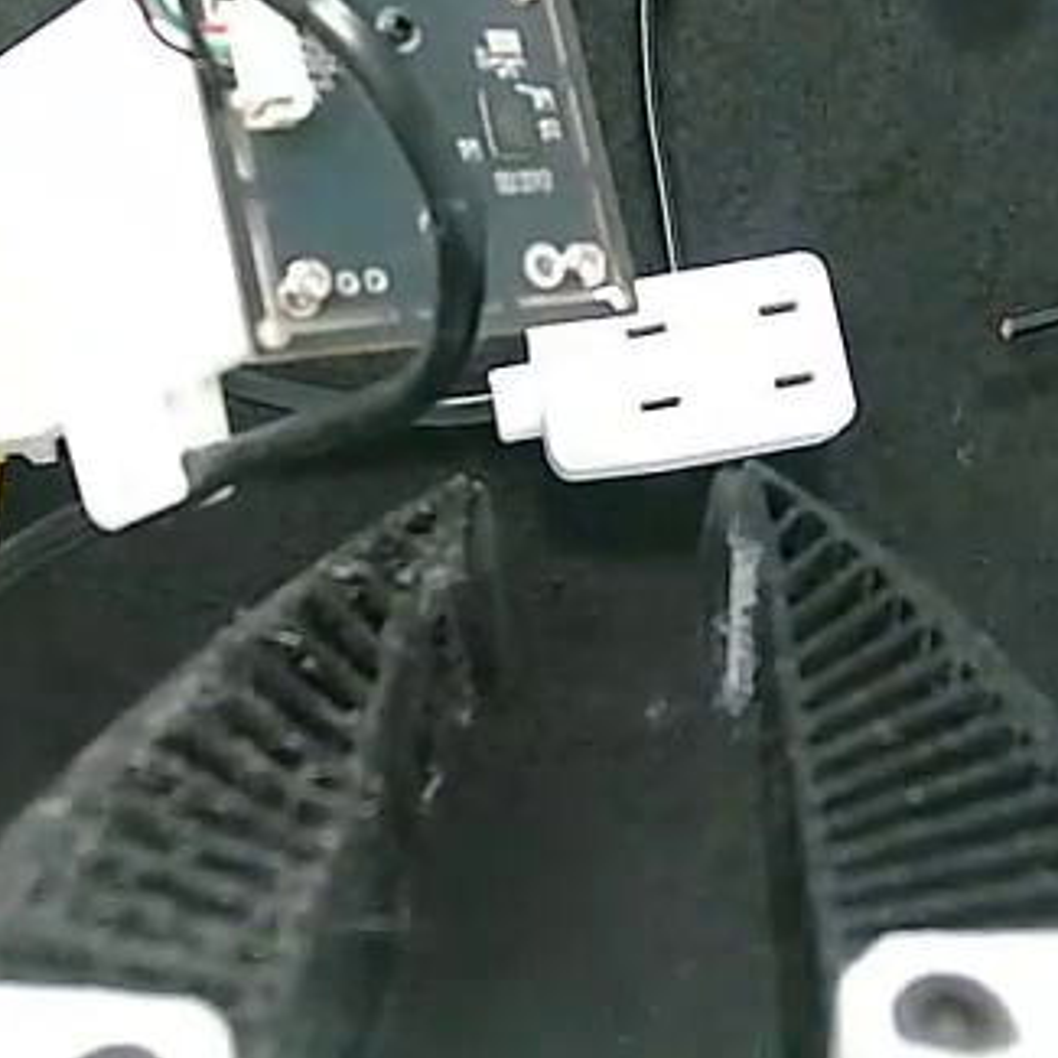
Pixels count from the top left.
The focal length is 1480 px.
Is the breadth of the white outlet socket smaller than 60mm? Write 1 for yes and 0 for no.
1
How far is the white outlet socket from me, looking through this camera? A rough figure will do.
236mm
